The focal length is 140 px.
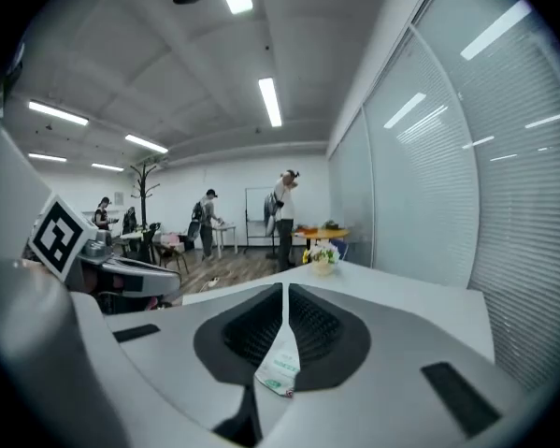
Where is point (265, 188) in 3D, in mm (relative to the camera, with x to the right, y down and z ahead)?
(-432, -1015, 3967)

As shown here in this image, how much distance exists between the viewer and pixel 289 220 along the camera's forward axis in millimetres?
2518

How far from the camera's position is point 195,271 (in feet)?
9.162

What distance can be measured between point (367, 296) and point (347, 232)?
184.0 centimetres

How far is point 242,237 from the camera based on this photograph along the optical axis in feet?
14.369

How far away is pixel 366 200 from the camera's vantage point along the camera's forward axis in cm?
162.5

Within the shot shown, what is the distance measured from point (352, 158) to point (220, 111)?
142.36 inches

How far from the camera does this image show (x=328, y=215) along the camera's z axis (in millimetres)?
3888

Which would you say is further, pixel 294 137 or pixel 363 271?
pixel 294 137

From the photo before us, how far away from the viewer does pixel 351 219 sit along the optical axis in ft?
7.239

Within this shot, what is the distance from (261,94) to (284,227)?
122.72 inches

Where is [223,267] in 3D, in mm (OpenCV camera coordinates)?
(-1251, 985, 2999)

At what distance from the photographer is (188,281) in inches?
92.97

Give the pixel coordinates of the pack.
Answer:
(280,368)

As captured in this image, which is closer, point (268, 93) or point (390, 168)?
point (390, 168)

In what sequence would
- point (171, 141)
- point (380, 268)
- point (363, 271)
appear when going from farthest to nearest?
1. point (171, 141)
2. point (380, 268)
3. point (363, 271)

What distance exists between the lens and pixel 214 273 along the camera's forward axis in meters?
2.732

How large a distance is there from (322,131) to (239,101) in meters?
2.388
